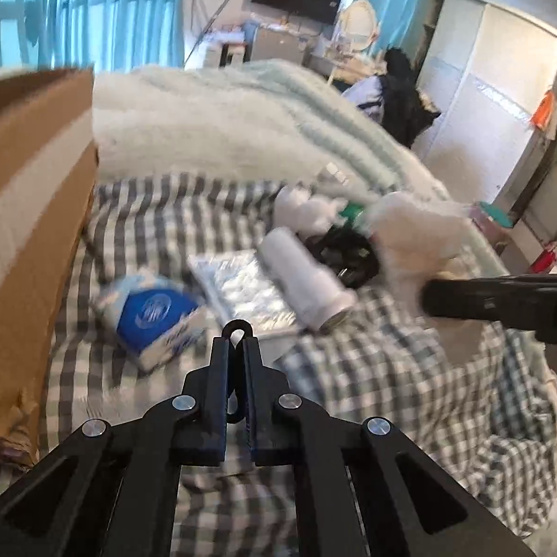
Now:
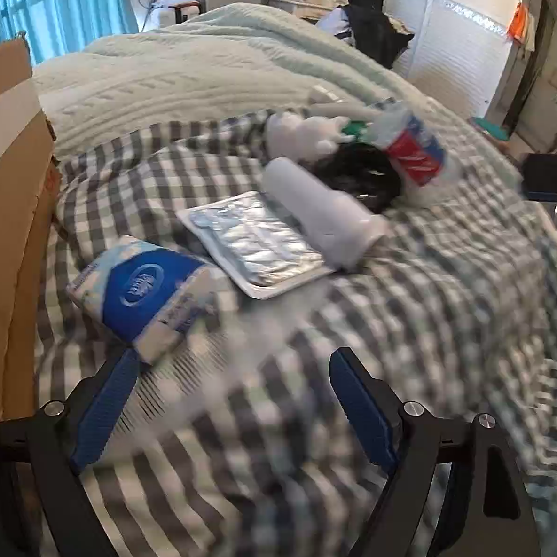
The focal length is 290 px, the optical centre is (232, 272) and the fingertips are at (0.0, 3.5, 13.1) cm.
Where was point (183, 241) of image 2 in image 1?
[188, 282]
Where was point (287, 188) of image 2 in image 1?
[279, 256]
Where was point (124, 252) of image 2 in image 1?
[142, 281]
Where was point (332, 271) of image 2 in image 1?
[300, 330]
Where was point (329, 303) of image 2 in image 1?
[291, 354]
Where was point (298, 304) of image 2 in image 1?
[267, 351]
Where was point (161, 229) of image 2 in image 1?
[173, 268]
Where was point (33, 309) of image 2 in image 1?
[59, 306]
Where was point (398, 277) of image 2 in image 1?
[355, 344]
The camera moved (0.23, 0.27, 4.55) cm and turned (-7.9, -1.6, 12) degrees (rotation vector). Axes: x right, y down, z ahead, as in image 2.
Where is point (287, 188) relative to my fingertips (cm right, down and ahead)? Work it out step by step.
In image 1: (279, 256)
Lens distortion: too large to triangulate
Depth by eye: about 19.6 cm
Right of the camera: about 3.9 cm
Down from the camera: about -5.9 cm
Offset = (right, down, depth) - fingertips = (3.9, -5.9, 19.6) - (0.0, 3.5, 13.1) = (3.9, -9.4, 6.5) cm
Between the fingers? no
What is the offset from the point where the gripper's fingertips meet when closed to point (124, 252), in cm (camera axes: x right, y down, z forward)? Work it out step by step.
In image 1: (142, 281)
Lens distortion: too large to triangulate
Depth by eye: about 15.1 cm
Right of the camera: about -5.9 cm
Down from the camera: about -1.1 cm
Offset = (right, down, depth) - fingertips = (-5.9, -1.1, 15.1) - (0.0, 3.5, 13.1) = (-5.9, -4.6, 2.0) cm
Between the fingers? no
